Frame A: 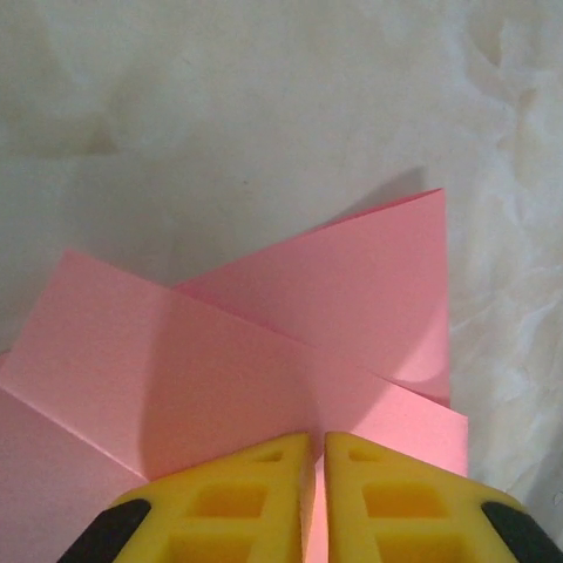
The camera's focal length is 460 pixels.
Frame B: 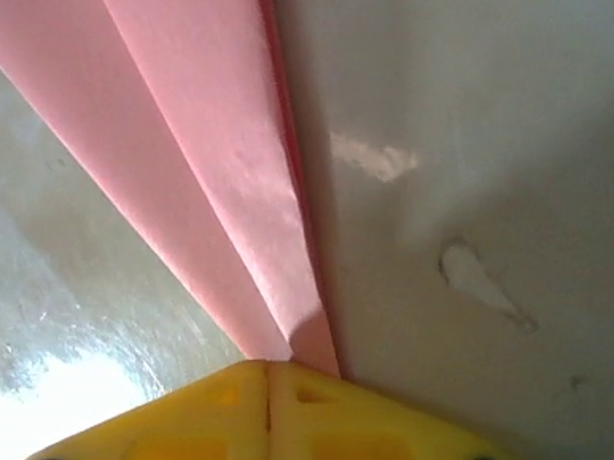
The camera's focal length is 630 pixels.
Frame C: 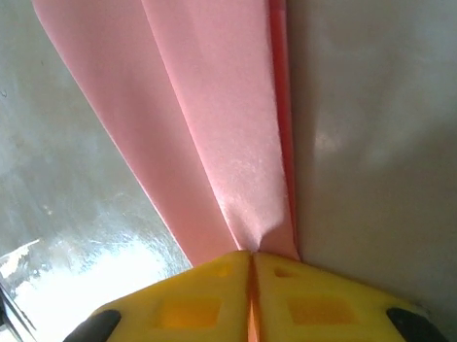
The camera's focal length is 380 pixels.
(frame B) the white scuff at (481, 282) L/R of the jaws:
right
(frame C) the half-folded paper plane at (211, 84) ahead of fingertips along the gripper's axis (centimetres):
0.8
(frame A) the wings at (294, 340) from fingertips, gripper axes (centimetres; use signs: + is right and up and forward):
[-0.4, +2.7, +0.1]
